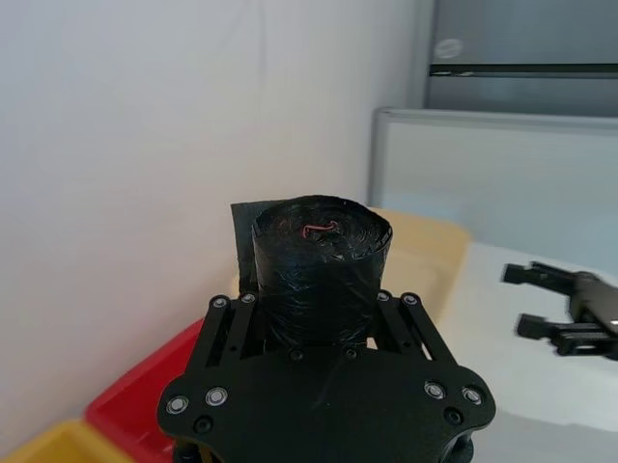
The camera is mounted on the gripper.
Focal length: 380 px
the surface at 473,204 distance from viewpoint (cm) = 90.6
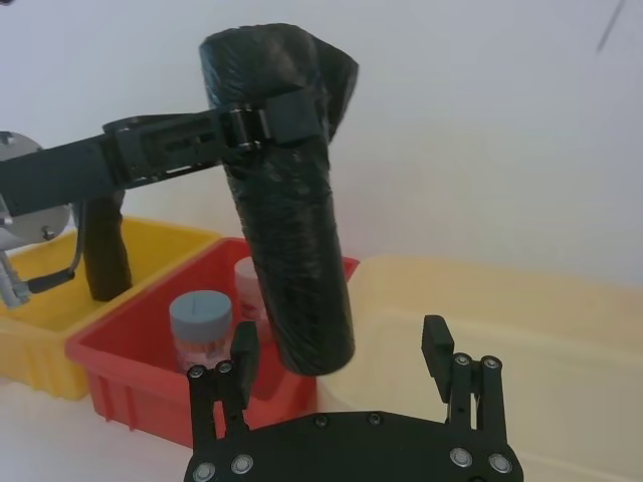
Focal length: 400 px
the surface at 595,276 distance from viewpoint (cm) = 42.3
